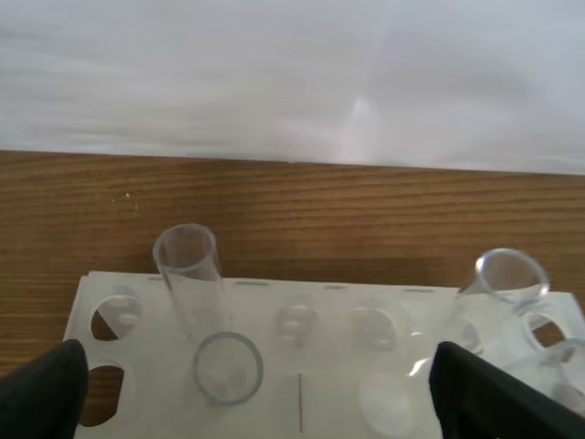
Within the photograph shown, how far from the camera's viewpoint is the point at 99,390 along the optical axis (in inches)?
7.54

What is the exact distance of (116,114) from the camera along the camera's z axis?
0.255 meters

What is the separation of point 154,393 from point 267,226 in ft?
0.522

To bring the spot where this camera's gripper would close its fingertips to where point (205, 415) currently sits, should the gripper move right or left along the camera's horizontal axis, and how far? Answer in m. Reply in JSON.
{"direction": "left", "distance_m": 0.018}

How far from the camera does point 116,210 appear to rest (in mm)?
260

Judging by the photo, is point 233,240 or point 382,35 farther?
point 233,240

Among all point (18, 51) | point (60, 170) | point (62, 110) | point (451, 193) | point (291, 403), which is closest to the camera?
point (291, 403)

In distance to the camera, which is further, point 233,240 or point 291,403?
point 233,240

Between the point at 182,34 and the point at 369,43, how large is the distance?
0.106m

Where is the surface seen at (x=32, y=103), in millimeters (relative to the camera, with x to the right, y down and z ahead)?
(-171, -77, 243)

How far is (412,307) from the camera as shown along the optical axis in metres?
0.144

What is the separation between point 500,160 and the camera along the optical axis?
0.318m

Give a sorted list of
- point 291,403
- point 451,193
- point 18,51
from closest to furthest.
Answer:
point 291,403, point 18,51, point 451,193

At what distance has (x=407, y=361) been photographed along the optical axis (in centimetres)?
13.4

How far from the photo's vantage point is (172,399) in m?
0.120

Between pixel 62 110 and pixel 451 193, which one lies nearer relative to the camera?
pixel 62 110

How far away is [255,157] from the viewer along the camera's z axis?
298 mm

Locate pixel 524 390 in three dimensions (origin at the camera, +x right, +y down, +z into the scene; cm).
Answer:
(4.1, 3.0, 7.3)

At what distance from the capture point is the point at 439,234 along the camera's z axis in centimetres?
28.5

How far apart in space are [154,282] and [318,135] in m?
0.180

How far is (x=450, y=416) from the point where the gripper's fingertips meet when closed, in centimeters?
4.4

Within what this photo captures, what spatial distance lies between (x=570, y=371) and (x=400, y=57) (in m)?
0.178

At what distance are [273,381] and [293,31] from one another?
0.592 feet

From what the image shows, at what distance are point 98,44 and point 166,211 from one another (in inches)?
4.31

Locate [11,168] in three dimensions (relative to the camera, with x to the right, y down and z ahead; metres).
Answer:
(-0.204, -0.037, 0.267)

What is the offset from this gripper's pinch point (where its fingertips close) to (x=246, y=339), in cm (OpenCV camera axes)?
(-0.6, 0.4, 3.3)

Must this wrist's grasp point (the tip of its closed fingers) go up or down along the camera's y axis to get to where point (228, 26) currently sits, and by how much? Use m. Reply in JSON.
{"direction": "up", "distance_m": 0.141}
